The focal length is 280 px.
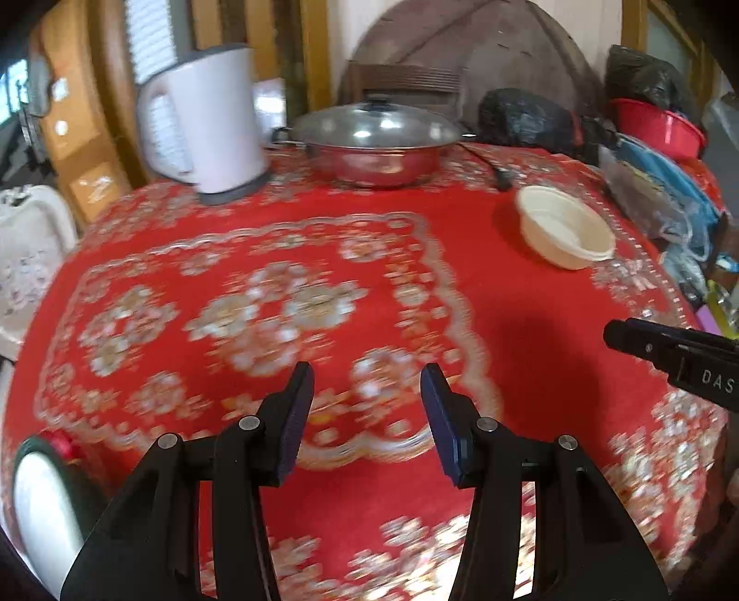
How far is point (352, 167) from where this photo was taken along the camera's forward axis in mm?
339

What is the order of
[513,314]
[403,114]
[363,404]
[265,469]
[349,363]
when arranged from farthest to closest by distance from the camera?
1. [403,114]
2. [513,314]
3. [349,363]
4. [363,404]
5. [265,469]

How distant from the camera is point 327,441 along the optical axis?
0.181m

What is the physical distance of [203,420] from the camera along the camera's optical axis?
0.186 meters

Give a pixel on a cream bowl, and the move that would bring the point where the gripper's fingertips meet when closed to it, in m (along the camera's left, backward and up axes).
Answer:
(566,232), offset (-0.288, -0.198, 0.136)

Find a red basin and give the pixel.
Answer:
(658, 124)

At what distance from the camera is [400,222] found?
0.334 meters

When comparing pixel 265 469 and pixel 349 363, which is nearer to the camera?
pixel 265 469

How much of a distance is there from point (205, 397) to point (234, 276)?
0.136 meters

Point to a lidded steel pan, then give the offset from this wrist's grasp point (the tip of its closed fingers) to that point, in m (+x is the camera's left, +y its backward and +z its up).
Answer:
[374,138], offset (-0.015, -0.310, 0.321)

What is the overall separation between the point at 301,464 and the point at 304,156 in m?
0.497

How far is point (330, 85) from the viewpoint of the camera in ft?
2.393

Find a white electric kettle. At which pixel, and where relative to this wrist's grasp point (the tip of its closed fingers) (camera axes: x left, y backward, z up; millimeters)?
(202, 124), offset (224, -157, 279)

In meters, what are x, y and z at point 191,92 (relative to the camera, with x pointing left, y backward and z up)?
(0.227, -0.242, 0.274)

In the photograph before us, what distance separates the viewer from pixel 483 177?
42.2cm

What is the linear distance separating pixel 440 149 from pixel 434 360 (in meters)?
0.265

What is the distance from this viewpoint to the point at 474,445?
71 mm

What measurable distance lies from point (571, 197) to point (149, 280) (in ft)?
1.905

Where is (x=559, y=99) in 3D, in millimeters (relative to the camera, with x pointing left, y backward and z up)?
(-837, -774, 879)

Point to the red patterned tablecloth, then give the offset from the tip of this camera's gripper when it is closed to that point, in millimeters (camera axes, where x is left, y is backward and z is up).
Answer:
(323, 296), offset (40, -132, 41)

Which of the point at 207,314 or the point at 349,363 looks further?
the point at 207,314

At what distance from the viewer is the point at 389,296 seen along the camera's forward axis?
26.2 cm
